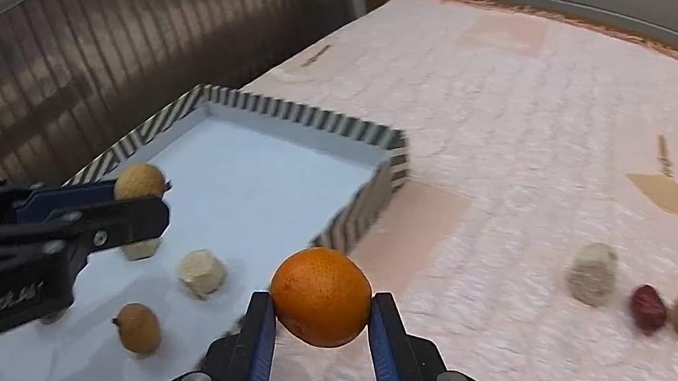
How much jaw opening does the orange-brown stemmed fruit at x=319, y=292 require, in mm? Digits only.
30
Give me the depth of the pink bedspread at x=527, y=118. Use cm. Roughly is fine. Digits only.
30
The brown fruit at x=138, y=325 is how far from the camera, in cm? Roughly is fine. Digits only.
20
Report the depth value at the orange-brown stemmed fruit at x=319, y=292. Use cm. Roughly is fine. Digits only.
11
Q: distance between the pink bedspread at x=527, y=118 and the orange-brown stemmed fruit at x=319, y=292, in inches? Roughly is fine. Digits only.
11
